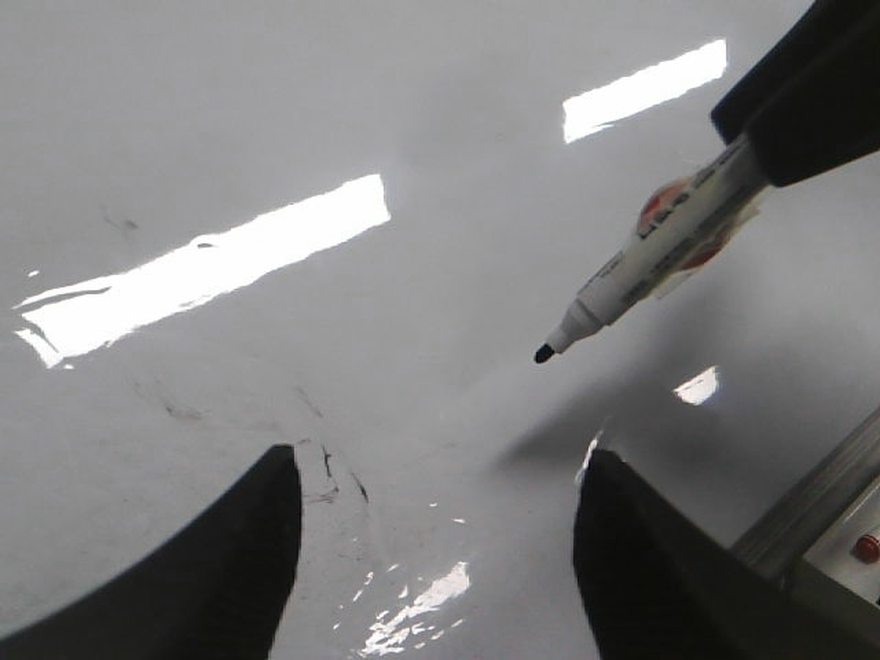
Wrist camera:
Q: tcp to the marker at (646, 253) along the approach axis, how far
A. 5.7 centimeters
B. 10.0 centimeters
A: B
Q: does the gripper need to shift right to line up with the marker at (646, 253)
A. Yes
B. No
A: A
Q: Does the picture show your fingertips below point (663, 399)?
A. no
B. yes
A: B
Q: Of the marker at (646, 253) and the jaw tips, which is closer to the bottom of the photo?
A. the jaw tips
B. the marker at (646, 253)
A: A
